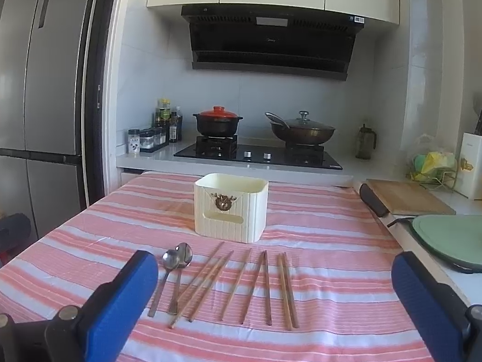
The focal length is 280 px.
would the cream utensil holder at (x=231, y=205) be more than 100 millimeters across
Yep.
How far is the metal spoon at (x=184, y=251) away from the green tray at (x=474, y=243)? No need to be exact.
635 millimeters.
